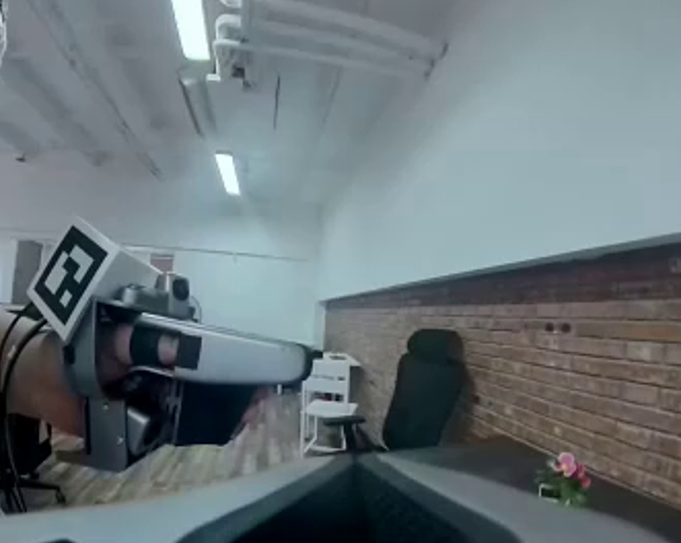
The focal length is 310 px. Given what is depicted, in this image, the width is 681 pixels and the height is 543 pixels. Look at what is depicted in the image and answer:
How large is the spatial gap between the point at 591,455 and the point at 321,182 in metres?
4.535

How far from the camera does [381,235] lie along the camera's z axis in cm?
246.7

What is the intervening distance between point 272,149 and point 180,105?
4.147 feet

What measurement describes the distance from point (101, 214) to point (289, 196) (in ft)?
11.266

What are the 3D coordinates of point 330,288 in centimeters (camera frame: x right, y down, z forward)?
(-14.4, 23.9, 428.6)

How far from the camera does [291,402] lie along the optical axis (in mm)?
4033

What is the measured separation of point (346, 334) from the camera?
3732 mm

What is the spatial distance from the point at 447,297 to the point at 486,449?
0.911 meters

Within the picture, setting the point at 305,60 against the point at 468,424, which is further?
the point at 305,60

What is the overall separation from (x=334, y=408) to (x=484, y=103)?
2.200 meters

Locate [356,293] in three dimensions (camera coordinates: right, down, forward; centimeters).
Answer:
(15.9, 20.7, 298.4)

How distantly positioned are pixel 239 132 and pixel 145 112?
1688 mm

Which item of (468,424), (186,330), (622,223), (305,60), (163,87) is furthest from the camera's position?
(163,87)

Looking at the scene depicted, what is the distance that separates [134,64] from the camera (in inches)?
103.31

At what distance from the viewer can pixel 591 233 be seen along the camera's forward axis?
2.388 ft

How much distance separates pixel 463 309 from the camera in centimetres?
151.2

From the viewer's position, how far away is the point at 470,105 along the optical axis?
4.594ft

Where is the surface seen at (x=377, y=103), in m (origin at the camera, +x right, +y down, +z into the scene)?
(0.343, -1.617, 2.824)

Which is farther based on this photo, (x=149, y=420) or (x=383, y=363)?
(x=383, y=363)

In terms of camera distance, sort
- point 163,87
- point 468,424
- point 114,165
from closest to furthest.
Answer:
1. point 468,424
2. point 163,87
3. point 114,165

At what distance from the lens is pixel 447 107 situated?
5.322ft

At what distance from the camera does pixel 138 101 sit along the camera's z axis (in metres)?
3.226

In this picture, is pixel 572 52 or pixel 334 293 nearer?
pixel 572 52
